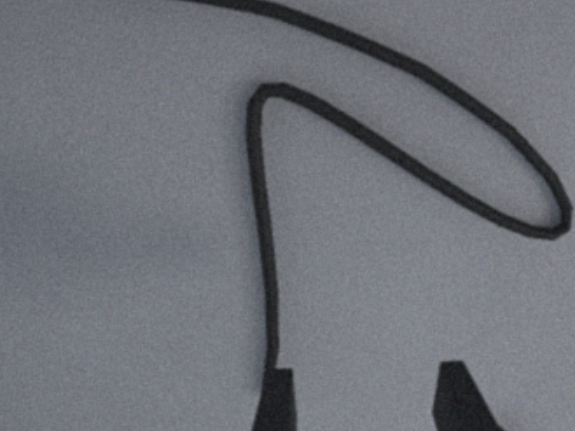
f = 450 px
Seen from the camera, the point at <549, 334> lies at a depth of 19.0 centimeters.
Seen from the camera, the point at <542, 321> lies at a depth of 18.8 centimeters.
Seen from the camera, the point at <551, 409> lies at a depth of 20.8 centimeters.
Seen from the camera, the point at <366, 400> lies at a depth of 20.7 centimeters.
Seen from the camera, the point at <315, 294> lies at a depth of 18.6 centimeters.
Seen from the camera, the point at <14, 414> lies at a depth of 22.4 centimeters.
